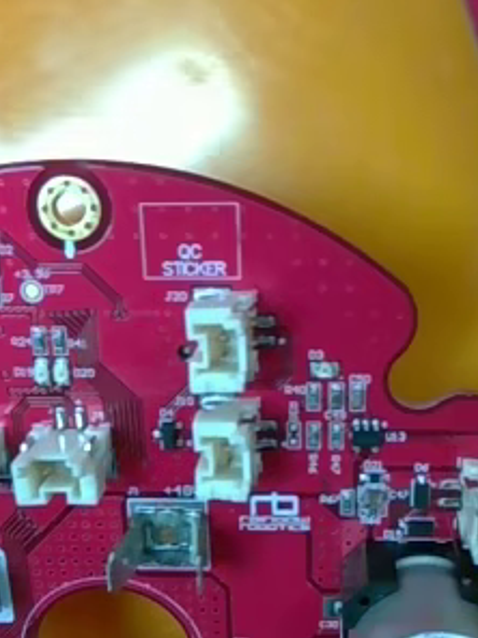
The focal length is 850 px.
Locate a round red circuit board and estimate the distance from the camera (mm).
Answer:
[130, 453], 91 mm

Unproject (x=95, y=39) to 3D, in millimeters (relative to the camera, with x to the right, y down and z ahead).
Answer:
(-16, -32, 102)

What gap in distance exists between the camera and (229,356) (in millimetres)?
85

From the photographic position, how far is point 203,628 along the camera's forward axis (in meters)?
0.095

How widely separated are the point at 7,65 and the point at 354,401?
0.057 m

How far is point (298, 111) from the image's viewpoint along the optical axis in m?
0.099

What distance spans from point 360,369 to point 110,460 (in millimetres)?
28

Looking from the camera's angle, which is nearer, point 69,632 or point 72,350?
point 72,350

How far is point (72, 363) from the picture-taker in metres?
0.090

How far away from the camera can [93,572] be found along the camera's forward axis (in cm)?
9.5

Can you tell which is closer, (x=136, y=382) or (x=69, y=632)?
(x=136, y=382)

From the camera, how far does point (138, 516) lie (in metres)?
0.092

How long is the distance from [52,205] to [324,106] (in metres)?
0.033

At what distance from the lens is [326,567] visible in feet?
0.302

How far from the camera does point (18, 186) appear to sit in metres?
0.086

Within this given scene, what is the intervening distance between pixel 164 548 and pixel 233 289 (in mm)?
30

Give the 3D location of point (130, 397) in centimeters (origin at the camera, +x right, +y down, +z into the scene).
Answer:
(-1.1, 0.8, 9.0)
